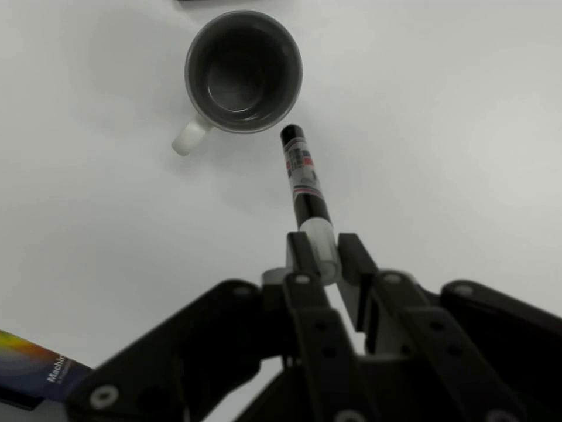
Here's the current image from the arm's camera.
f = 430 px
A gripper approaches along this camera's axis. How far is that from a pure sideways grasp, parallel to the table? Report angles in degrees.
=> 73
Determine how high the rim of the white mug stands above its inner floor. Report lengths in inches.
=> 4.9
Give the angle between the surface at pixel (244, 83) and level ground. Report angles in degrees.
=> 2
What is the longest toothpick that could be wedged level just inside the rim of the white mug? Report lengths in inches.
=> 2.9
